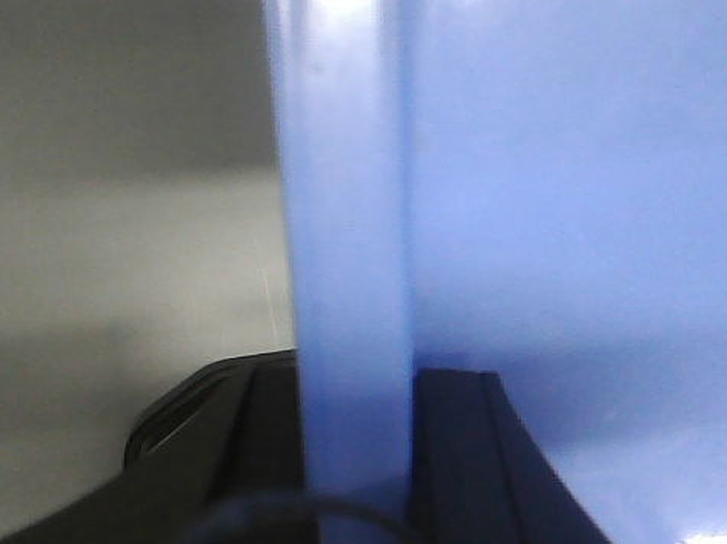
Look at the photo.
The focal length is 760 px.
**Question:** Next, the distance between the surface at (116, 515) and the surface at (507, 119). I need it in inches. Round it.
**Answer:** 3 in

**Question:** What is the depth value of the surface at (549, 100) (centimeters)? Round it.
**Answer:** 12 cm

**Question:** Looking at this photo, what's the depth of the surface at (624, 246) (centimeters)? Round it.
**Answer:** 13 cm

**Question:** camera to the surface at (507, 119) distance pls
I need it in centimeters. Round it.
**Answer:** 12 cm

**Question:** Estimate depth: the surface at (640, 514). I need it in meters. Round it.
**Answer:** 0.15 m

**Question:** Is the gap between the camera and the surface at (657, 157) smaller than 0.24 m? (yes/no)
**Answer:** Yes

